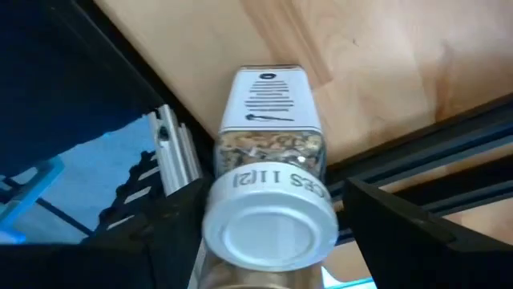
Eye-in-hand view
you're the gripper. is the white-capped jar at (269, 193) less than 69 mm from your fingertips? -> Yep.
